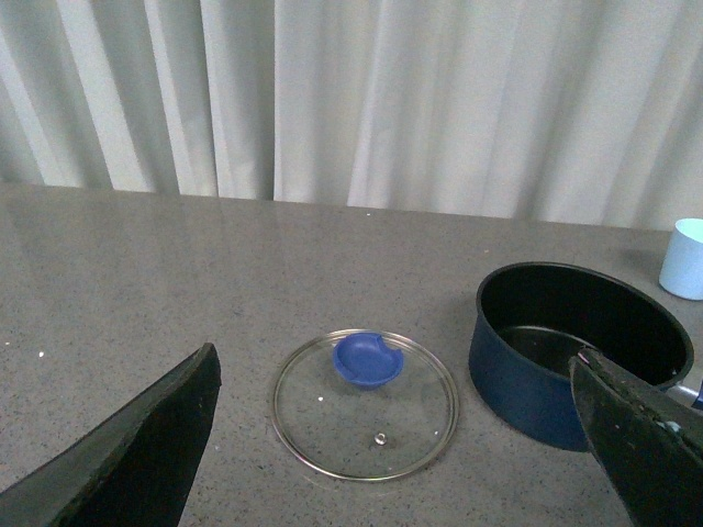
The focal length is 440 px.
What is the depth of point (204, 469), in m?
0.338
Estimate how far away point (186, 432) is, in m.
0.084
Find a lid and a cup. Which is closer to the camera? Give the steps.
Lid: pixel (353, 427), depth ≈ 37.3 cm
Cup: pixel (682, 269), depth ≈ 53.2 cm
Comparison: 37.3 < 53.2
Closer: lid
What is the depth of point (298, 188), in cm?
75.2
